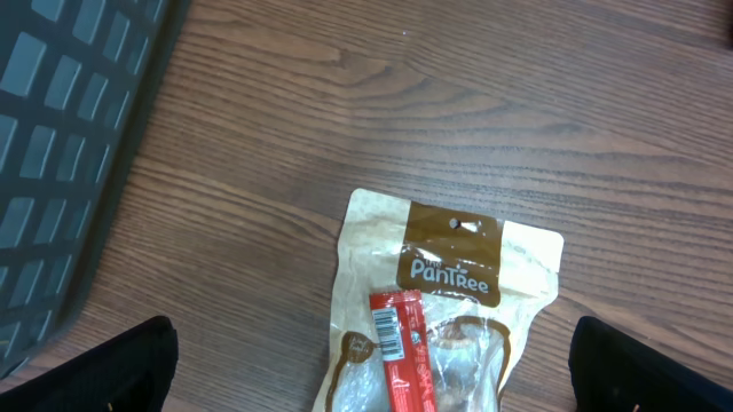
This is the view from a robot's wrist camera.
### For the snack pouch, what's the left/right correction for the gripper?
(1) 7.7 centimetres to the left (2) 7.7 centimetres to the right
2

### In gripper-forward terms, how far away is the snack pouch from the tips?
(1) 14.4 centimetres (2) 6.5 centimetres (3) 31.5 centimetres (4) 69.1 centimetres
1

